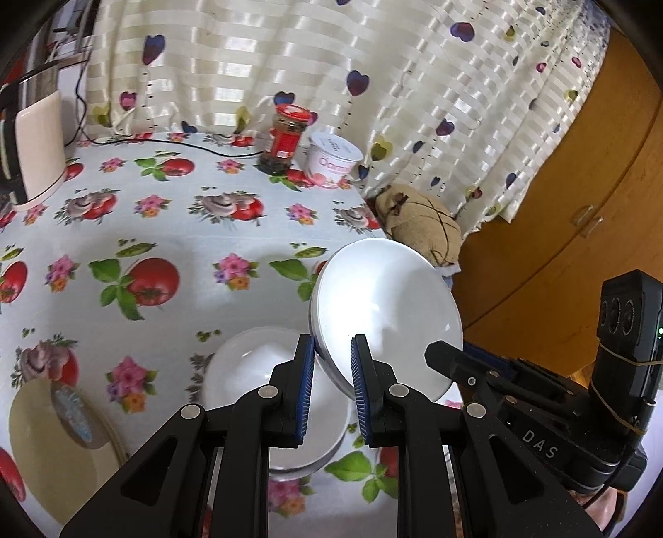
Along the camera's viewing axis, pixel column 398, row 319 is 19.2 cm out.
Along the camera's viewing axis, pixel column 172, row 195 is 32.8 cm out.
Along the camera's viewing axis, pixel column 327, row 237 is 41.0 cm out.
